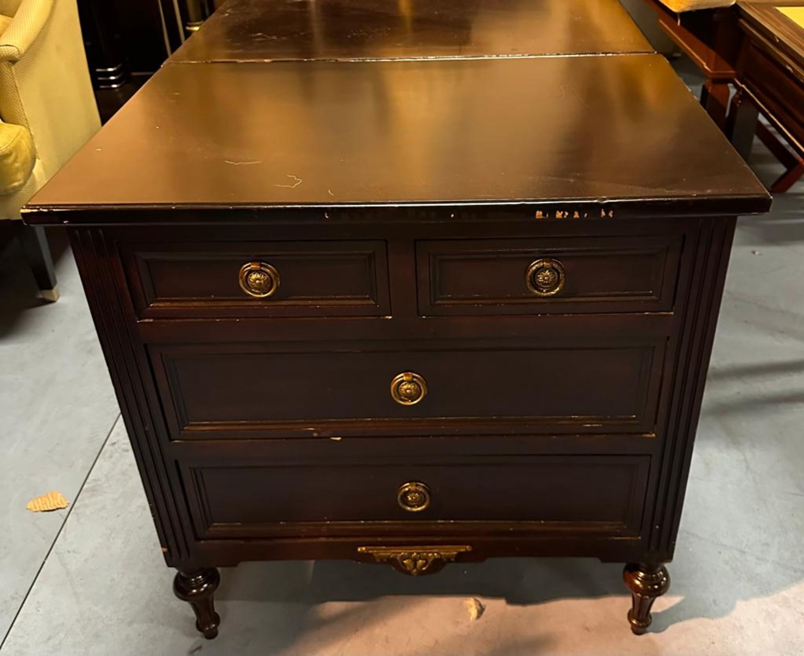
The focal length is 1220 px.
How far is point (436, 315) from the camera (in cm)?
145.4
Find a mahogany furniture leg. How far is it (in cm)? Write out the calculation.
Location: (644, 591)
Opposite edges: (637, 634), (649, 564)
Size in the image = √((649 - 637)² + (634 - 564)²) = 71 px
Real size ≈ 9.9 cm
Distance from the camera = focal length × real size / size in the image = 1220 × 9.9 / 71 = 170.1 cm
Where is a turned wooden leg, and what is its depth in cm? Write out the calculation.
Location: (200, 597)
Opposite edges: (192, 572), (212, 637)
Size in the image = √((212 - 192)² + (637 - 572)²) = 68 px
Real size ≈ 9.7 cm
Distance from the camera = focal length × real size / size in the image = 1220 × 9.7 / 68 = 174.0 cm
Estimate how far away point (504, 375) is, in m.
1.511
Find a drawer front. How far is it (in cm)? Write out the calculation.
Location: (384, 389)
Opposite edges: (163, 389), (658, 385)
Size in the image = √((658 - 163)² + (389 - 385)²) = 495 px
Real size ≈ 61.5 cm
Distance from the camera = focal length × real size / size in the image = 1220 × 61.5 / 495 = 151.6 cm
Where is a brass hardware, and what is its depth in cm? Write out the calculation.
Location: (416, 557)
Opposite edges: (359, 552), (471, 550)
Size in the image = √((471 - 359)² + (552 - 550)²) = 112 px
Real size ≈ 15.3 cm
Distance from the camera = focal length × real size / size in the image = 1220 × 15.3 / 112 = 166.7 cm
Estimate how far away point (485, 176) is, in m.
1.405
